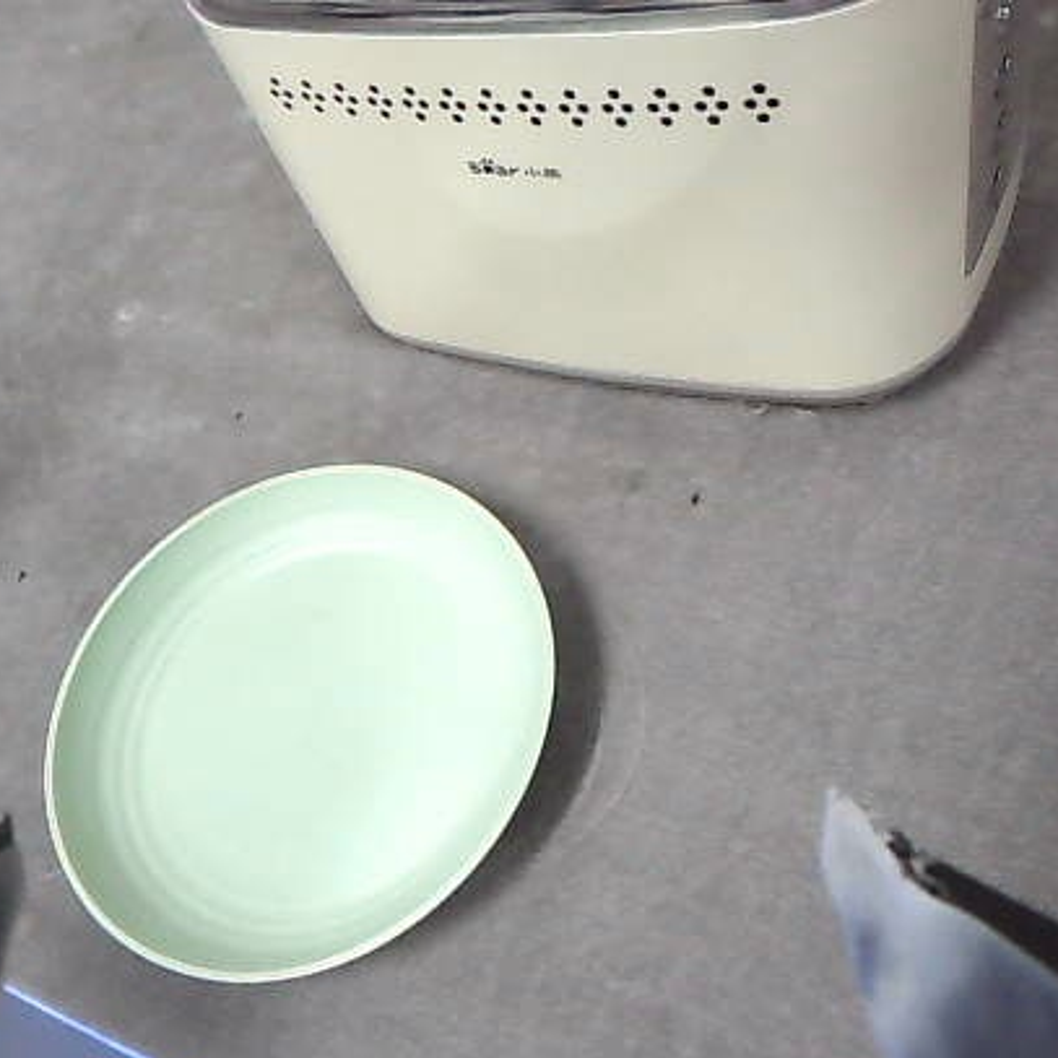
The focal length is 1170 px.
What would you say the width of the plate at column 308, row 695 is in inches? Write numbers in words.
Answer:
eight inches
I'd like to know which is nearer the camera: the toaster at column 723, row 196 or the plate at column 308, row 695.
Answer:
the toaster
